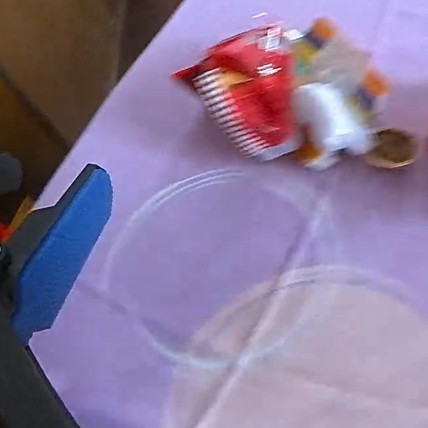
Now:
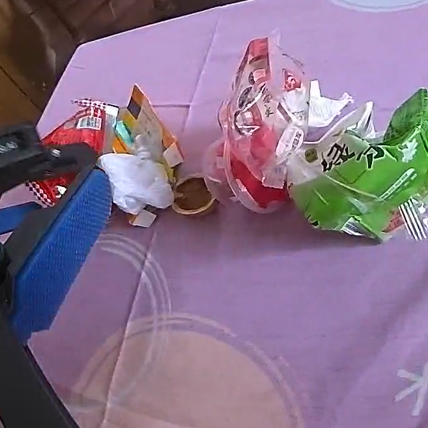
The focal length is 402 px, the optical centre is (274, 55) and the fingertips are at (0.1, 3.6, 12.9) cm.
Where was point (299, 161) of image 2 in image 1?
out of view
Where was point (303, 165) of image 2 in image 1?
out of view
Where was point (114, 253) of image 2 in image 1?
[279, 195]
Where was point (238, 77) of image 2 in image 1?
out of view
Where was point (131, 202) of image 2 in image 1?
[340, 140]
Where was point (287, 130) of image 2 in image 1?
out of view
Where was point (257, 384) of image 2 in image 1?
out of view
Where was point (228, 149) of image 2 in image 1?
out of view
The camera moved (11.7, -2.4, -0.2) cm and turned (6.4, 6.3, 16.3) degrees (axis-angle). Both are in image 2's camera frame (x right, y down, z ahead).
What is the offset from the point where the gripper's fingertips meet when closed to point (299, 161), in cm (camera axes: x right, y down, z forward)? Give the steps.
Same point in image 1: out of view, so can't triangulate
Estimated depth ≈ 20.5 cm
Right of the camera ≈ 1.3 cm
Down from the camera ≈ 5.6 cm
Offset = (right, down, depth) - fingertips = (1.3, 5.6, 20.5) - (0.1, 3.6, 12.9) = (1.2, 2.0, 7.6) cm
Would closing now pinch that exact spot? no
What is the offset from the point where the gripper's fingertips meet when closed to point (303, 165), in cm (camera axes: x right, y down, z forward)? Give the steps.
Same point in image 1: out of view, so can't triangulate
Estimated depth ≈ 20.4 cm
Right of the camera = (x - centre x) * depth / focal length = (303 - 274) * 20.4 / 402 = 1.5 cm
Down from the camera = (y - centre y) * depth / focal length = (165 - 55) * 20.4 / 402 = 5.6 cm
Offset = (right, down, depth) - fingertips = (1.5, 5.6, 20.4) - (0.1, 3.6, 12.9) = (1.4, 2.0, 7.5) cm
Would closing now pinch that exact spot? no
